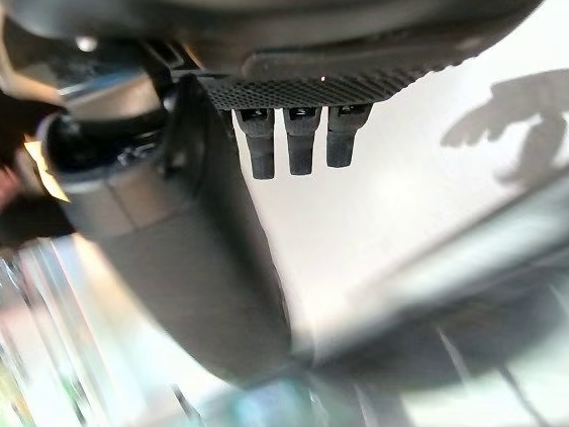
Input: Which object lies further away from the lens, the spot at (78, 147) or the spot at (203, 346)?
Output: the spot at (203, 346)
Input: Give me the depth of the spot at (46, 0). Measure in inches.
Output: 1.6 inches
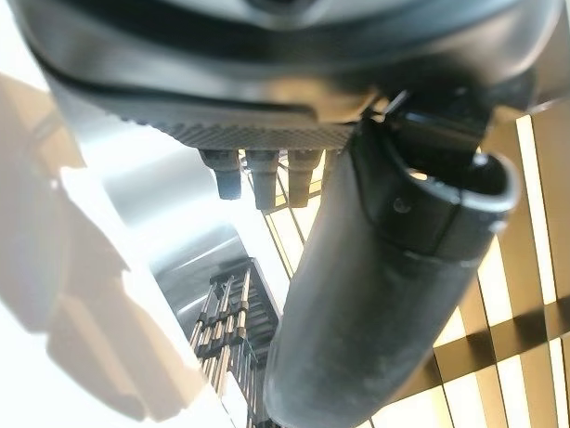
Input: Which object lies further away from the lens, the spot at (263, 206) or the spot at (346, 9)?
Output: the spot at (263, 206)
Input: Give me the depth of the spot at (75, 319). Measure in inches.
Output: 3.1 inches
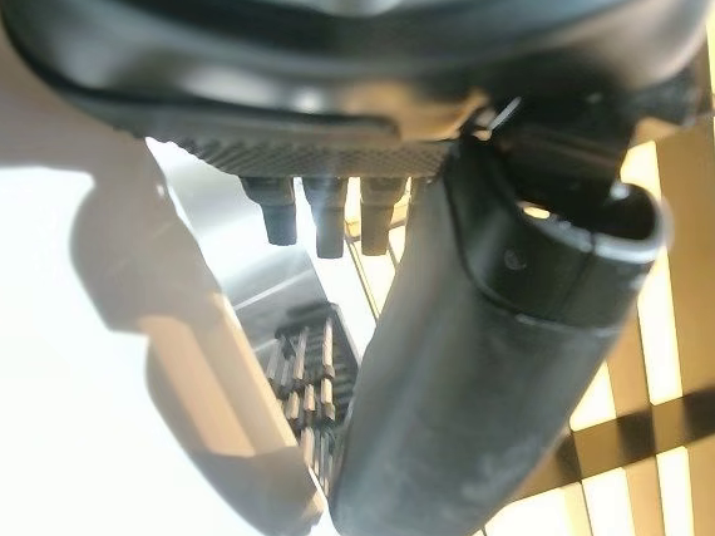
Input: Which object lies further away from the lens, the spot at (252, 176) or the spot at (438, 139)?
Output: the spot at (252, 176)
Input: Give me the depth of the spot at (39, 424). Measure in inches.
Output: 3.4 inches
